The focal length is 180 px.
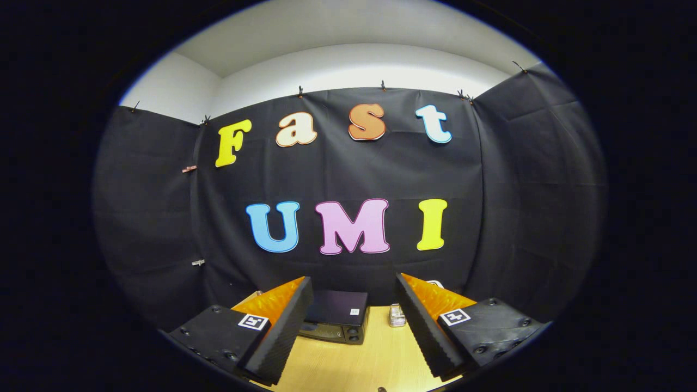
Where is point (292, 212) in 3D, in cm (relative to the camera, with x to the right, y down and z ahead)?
(-33.3, 5.9, 93.3)

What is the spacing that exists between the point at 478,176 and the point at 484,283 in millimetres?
821

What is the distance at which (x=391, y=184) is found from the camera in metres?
0.929

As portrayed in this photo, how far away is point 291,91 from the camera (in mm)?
1044

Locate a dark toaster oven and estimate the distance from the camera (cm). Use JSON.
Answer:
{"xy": [335, 322], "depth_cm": 45.6}

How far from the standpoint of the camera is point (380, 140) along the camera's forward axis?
96.8 cm

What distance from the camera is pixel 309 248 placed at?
92.0 centimetres

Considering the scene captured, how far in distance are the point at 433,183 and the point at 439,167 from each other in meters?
0.136

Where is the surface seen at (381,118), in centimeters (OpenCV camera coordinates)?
(17.1, -59.8, 98.4)

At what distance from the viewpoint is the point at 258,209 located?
93.9 cm

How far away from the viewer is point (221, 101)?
104.5 centimetres

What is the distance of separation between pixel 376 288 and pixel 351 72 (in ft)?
5.828

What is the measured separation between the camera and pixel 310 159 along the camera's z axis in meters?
0.950

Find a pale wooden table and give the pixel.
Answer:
[348, 359]

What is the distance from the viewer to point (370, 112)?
0.992 m

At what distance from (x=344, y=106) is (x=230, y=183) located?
0.917 m
